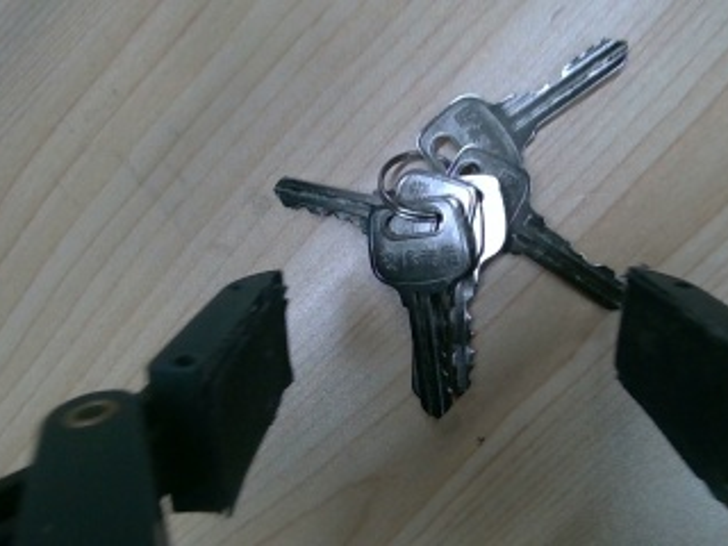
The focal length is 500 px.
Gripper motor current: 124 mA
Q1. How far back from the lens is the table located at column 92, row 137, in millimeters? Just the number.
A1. 142

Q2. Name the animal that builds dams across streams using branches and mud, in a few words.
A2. The beaver

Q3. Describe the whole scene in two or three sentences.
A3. A bunch of silver keys on a ring lies fanned out on a light surface with wood grain. The dark jaws of a gripper reach in from the lower left and the right side. Nothing else of note is on the surface.

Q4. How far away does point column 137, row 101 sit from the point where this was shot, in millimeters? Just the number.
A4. 139

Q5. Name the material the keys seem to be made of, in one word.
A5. Metal

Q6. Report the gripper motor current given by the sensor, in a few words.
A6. 124 mA

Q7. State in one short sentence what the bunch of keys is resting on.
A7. The keys are on a light wood-grain surface.

